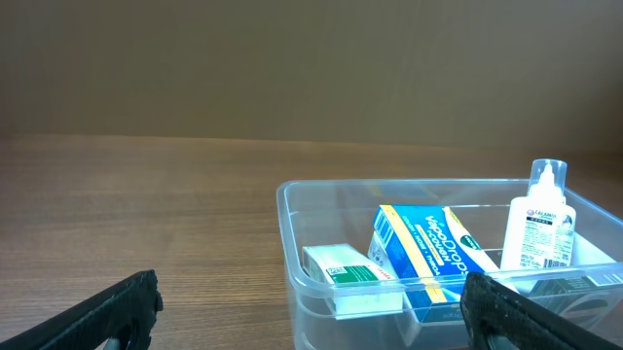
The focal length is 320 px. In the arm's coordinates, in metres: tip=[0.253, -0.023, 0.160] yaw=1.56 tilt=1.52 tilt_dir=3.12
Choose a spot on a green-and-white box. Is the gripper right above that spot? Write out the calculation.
Green-and-white box: at (341, 269)
Going straight down, the gripper lands: below the picture
Error right in the picture ≈ 0.034 m
Error up in the picture ≈ 0.112 m
Picture right, in the arm's axes = (cos(yaw), sin(yaw)) = (cos(1.56), sin(1.56)) = (0.011, 1.000)
Picture up, in the arm's axes = (-sin(yaw), cos(yaw)) = (-1.000, 0.011)
Move = error right × picture right + error up × picture up = 0.034 × (0.011, 1.000) + 0.112 × (-1.000, 0.011) = (-0.112, 0.035) m
Goal = tip + move = (0.253, -0.023) + (-0.112, 0.035) = (0.141, 0.012) m
Length of the move = √((-0.112)² + 0.035²) = 0.117 m
Lined up (within 0.02 m)? 0.117 ≥ 0.02, so no
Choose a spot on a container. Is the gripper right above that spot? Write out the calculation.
Container: at (293, 244)
Going straight down, the gripper lands: below the picture
Error right in the picture ≈ -0.005 m
Error up in the picture ≈ 0.109 m
Picture right, in the arm's axes = (cos(yaw), sin(yaw)) = (cos(1.56), sin(1.56)) = (0.011, 1.000)
Picture up, in the arm's axes = (-sin(yaw), cos(yaw)) = (-1.000, 0.011)
Move = error right × picture right + error up × picture up = -0.005 × (0.011, 1.000) + 0.109 × (-1.000, 0.011) = (-0.109, -0.004) m
Goal = tip + move = (0.253, -0.023) + (-0.109, -0.004) = (0.144, -0.027) m
Length of the move = √((-0.109)² + (-0.004)²) = 0.109 m
Lined up (within 0.02 m)? 0.109 ≥ 0.02, so no
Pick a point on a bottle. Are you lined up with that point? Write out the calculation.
Bottle: at (537, 228)
Going straight down, the gripper lands: below the picture
Error right in the picture ≈ 0.231 m
Error up in the picture ≈ 0.176 m
Picture right, in the arm's axes = (cos(yaw), sin(yaw)) = (cos(1.56), sin(1.56)) = (0.011, 1.000)
Picture up, in the arm's axes = (-sin(yaw), cos(yaw)) = (-1.000, 0.011)
Move = error right × picture right + error up × picture up = 0.231 × (0.011, 1.000) + 0.176 × (-1.000, 0.011) = (-0.173, 0.233) m
Goal = tip + move = (0.253, -0.023) + (-0.173, 0.233) = (0.080, 0.210) m
Length of the move = √((-0.173)² + 0.233²) = 0.290 m
Lined up (within 0.02 m)? 0.290 ≥ 0.02, so no
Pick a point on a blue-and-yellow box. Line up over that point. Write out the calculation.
Blue-and-yellow box: at (423, 247)
Going straight down, the gripper lands: below the picture
Error right in the picture ≈ 0.105 m
Error up in the picture ≈ 0.136 m
Picture right, in the arm's axes = (cos(yaw), sin(yaw)) = (cos(1.56), sin(1.56)) = (0.011, 1.000)
Picture up, in the arm's axes = (-sin(yaw), cos(yaw)) = (-1.000, 0.011)
Move = error right × picture right + error up × picture up = 0.105 × (0.011, 1.000) + 0.136 × (-1.000, 0.011) = (-0.135, 0.106) m
Goal = tip + move = (0.253, -0.023) + (-0.135, 0.106) = (0.118, 0.083) m
Length of the move = √((-0.135)² + 0.106²) = 0.172 m
Lined up already (within 0.02 m)? 0.172 ≥ 0.02, so no
